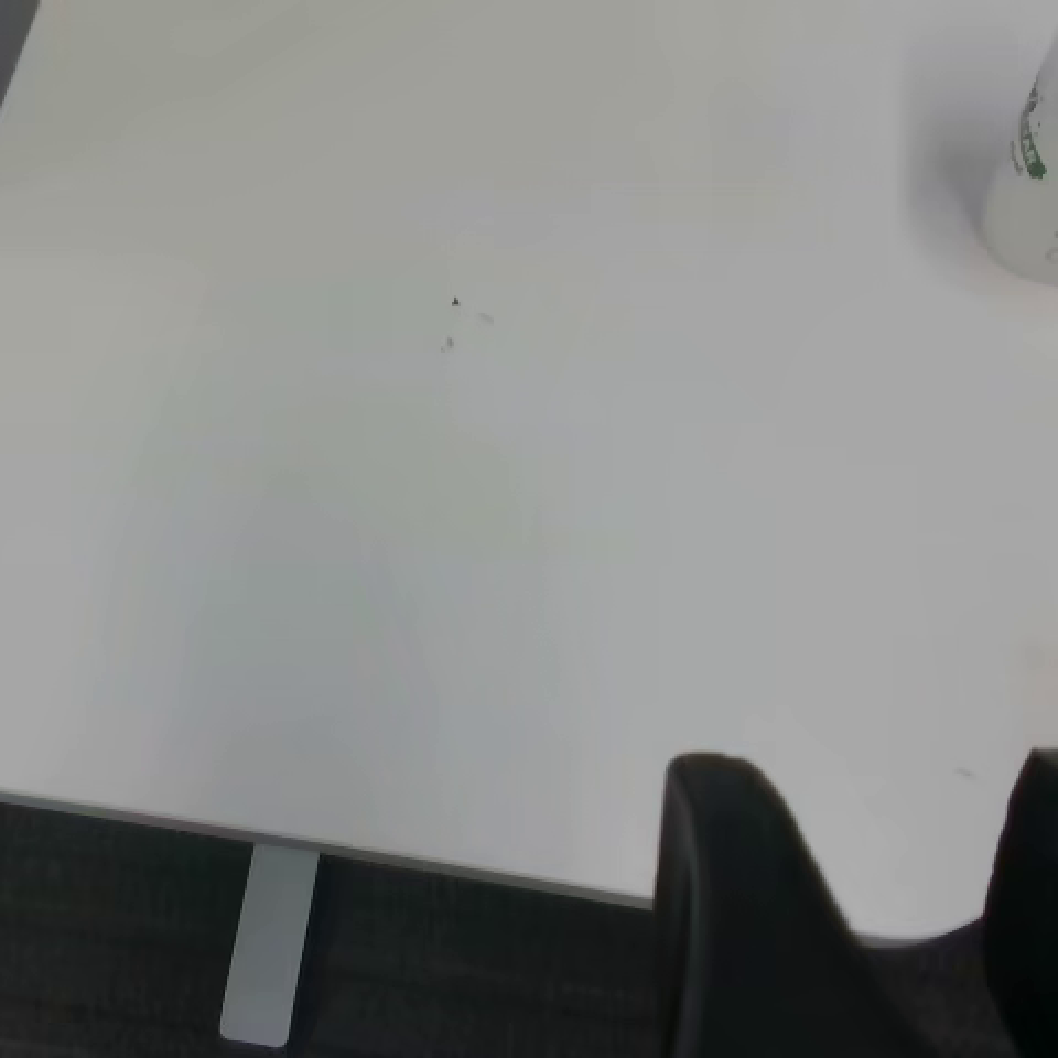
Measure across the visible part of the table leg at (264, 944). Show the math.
Real size: about 6.6 cm
Edges: (236, 940), (301, 951)
Size in the image = sqrt((301 - 236)^2 + (951 - 940)^2) = 66 px
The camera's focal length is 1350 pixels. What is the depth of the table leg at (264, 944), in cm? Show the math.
Depth = focal length * real size / size in the image = 1350 * 6.6 / 66 = 135.0 cm
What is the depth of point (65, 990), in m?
1.366
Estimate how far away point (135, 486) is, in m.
0.537
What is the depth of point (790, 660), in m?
0.502
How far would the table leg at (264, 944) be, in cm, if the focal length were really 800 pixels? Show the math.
Depth = focal length * real size / size in the image = 800 * 6.6 / 66 = 80.0 cm
